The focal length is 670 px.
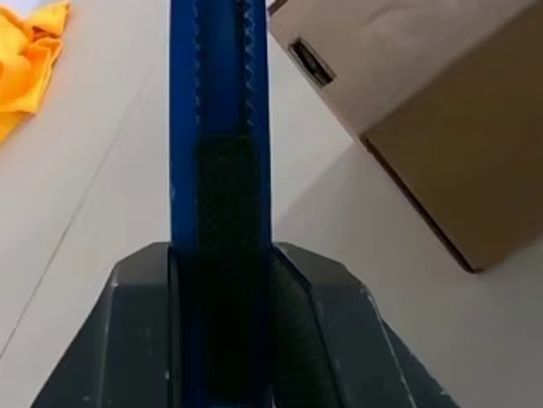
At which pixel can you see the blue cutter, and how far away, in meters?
(219,68), 0.093 meters

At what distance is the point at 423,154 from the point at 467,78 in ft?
0.07

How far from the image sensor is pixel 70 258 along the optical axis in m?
0.35

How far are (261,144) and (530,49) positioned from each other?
86 mm

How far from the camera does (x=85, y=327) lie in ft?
0.23

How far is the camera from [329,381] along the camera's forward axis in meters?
0.07

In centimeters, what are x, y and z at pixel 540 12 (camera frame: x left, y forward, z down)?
(-5.5, 14.7, -4.0)

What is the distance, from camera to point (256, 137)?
92 mm

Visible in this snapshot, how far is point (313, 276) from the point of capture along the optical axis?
0.266 ft

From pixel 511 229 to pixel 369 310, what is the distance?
116 mm

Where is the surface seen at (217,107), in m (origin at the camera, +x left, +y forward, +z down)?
(0.008, 0.093, -0.013)

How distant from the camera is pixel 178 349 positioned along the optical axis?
0.214 feet

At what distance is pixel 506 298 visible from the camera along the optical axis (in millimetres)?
184

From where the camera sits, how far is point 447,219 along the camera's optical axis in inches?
6.96

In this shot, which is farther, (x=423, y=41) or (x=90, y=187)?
(x=90, y=187)

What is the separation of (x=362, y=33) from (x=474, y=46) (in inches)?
1.59
